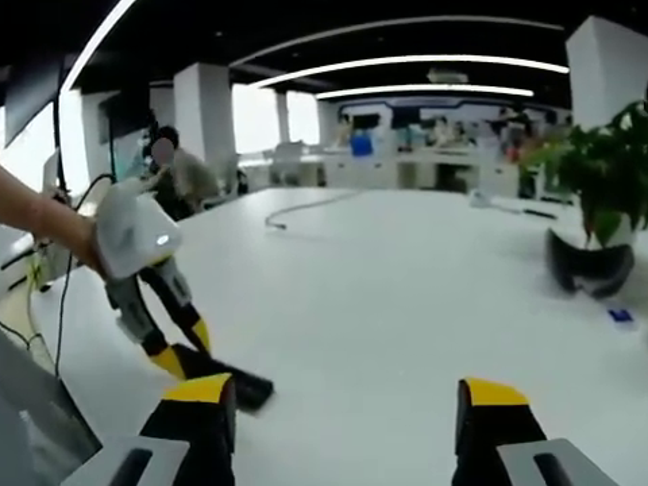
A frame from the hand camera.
(1) When you look at this picture and think about how far things are from the camera, which would you say is nearer, pixel x=126, y=286 or pixel x=554, y=83?
Solution: Pixel x=126, y=286 is closer to the camera.
(2) If you measured from the camera, would pixel x=328, y=176 or pixel x=585, y=209 be closer?
Solution: Pixel x=585, y=209 is closest.
(3) So how far away from us is pixel x=509, y=158 in this picture, in centimeters? Roughly is fine.
Solution: I'd say 218 cm.
(4) Estimate the camera's range to pixel x=455, y=116. Answer in centimeters. Roughly is fine.
Solution: Pixel x=455, y=116 sits about 404 cm away.
